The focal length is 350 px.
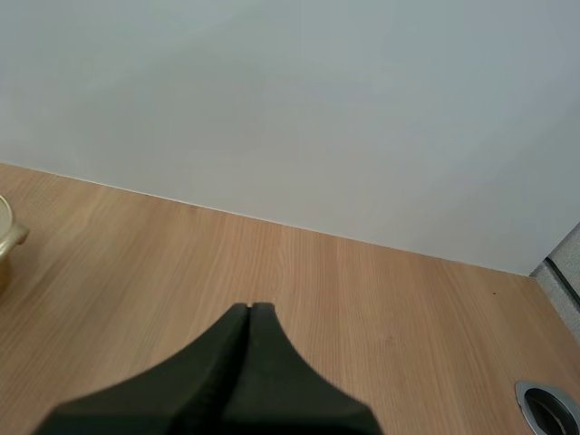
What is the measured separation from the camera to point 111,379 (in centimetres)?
30.7

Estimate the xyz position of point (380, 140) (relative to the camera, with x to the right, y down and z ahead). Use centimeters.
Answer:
(10.9, -10.0, 43.3)

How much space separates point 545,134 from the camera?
417mm

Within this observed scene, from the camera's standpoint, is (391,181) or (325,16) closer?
(325,16)

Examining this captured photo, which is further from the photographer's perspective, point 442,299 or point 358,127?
point 442,299

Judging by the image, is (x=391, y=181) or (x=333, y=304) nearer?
(x=333, y=304)

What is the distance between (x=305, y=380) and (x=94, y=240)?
0.429 m

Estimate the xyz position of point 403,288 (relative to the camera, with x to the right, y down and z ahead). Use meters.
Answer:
(0.151, 0.092, 0.476)

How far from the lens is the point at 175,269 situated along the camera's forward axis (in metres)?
0.415

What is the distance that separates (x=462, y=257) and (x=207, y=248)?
1.262 ft

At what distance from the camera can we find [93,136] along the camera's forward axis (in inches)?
17.95

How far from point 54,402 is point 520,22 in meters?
0.551

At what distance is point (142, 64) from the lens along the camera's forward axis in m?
0.396

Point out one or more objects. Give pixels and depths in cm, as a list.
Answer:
- plain pale-grey wall [317, 109]: 41.5 cm

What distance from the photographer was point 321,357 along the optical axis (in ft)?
1.213

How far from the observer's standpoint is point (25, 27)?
1.245 feet

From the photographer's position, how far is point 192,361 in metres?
0.073

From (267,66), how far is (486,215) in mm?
358
